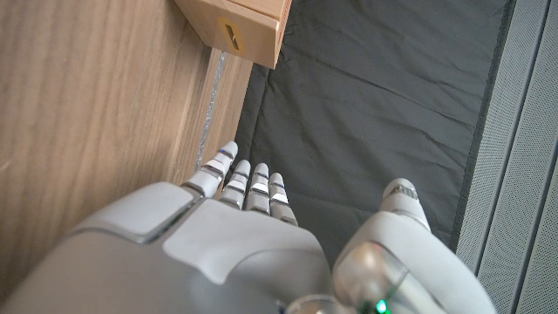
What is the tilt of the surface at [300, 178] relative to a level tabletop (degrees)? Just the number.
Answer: 88
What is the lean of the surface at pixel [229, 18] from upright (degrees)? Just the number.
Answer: 0
